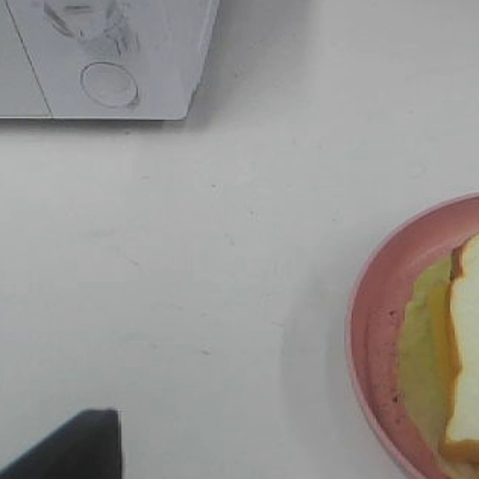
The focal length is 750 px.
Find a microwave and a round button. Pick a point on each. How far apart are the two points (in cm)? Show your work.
Microwave: pixel (62, 25), depth ≈ 44.8 cm
Round button: pixel (109, 85), depth ≈ 50.0 cm
Offset in the image plane ≈ 2.6 cm
Depth offset = 50.0 - 44.8 = 5.2 cm
Distance = sqrt(offset in the image plane^2 + depth offset^2) = sqrt(2.6^2 + 5.2^2) = 5.8 cm
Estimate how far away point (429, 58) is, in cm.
59.5
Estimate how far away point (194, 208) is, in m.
0.491
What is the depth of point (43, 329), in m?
0.430
